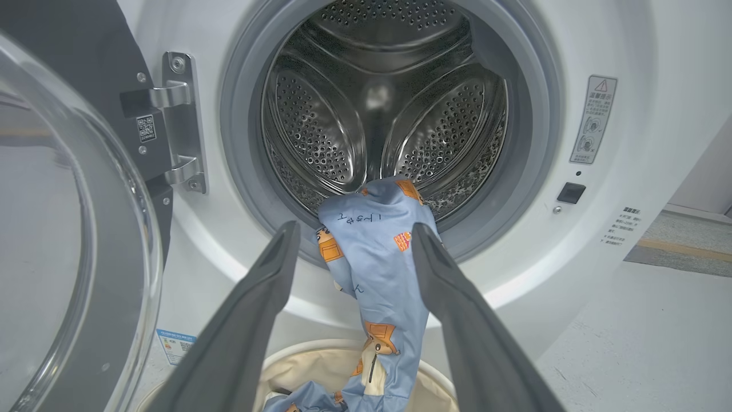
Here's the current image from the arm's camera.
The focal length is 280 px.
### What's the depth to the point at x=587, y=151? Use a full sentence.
Seen from the camera, the point at x=587, y=151 lies at a depth of 10.7 in.

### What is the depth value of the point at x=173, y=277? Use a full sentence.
The point at x=173, y=277 sits 14.5 in from the camera.

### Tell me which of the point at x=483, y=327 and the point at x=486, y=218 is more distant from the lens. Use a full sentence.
Depth comparison of the point at x=483, y=327 and the point at x=486, y=218: the farther is the point at x=486, y=218.

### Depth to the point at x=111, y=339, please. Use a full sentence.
Relative to the camera, the point at x=111, y=339 sits at a depth of 8.9 in.

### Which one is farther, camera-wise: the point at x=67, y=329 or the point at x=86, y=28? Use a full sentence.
Given the point at x=67, y=329 and the point at x=86, y=28, the farther one from the lens is the point at x=67, y=329.

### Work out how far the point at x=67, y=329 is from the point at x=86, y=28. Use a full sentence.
Measured in 3D, the distance from the point at x=67, y=329 to the point at x=86, y=28 is 8.0 in.

